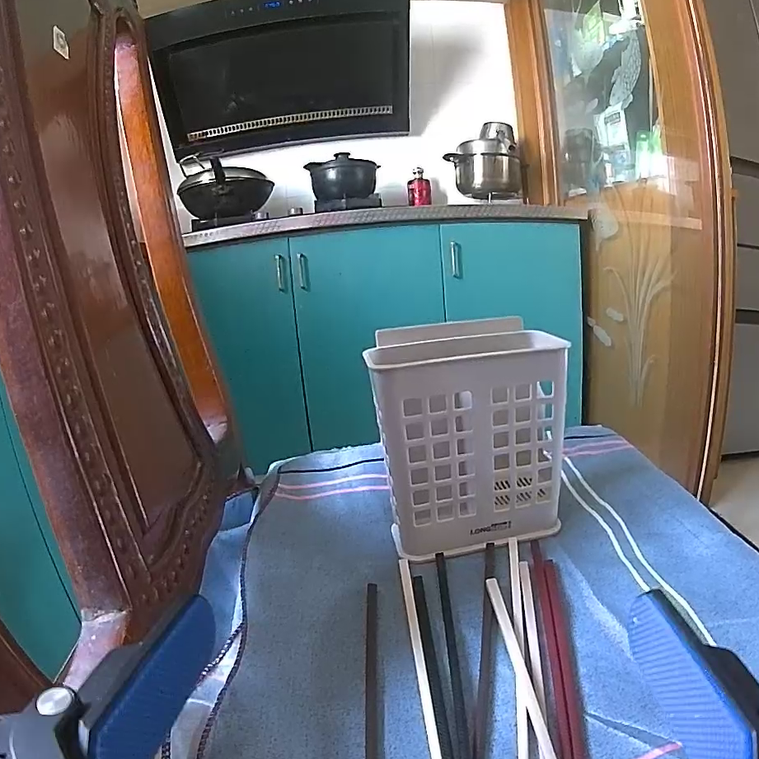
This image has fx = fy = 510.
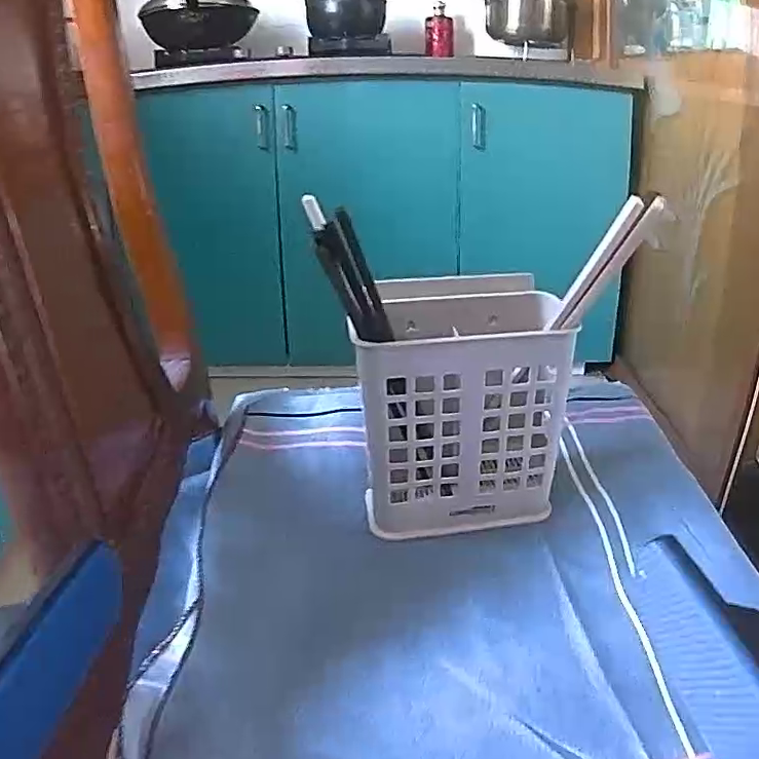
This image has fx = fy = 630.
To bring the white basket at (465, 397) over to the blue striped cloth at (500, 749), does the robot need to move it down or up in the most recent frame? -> Down.
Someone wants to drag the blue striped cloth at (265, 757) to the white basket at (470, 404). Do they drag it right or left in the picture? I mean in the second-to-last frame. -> Right.
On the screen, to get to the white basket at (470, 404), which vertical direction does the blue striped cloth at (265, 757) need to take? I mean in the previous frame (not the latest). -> Up.
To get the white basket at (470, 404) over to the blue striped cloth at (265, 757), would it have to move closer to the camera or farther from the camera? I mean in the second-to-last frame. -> Closer.
